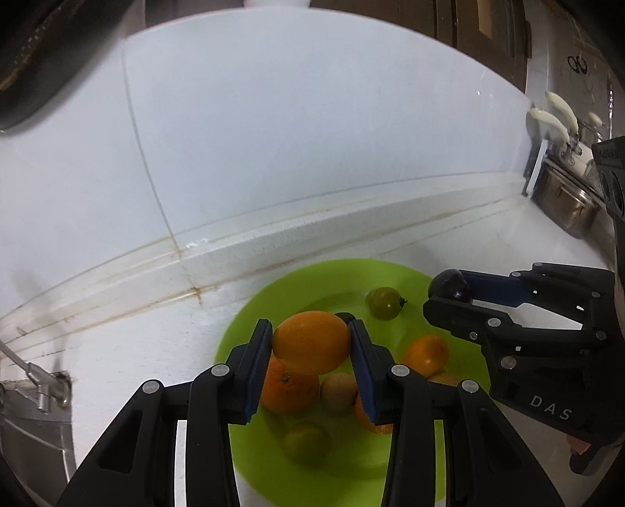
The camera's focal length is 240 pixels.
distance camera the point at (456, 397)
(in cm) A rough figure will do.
approx. 6 cm
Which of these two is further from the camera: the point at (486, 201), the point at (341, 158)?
the point at (486, 201)
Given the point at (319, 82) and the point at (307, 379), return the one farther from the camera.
the point at (319, 82)
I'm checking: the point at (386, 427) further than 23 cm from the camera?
no
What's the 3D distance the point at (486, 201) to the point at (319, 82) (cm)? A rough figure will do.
approx. 37 cm
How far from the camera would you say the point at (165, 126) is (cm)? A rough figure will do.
approx. 13 cm
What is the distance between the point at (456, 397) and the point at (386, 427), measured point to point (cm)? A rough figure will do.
approx. 7 cm
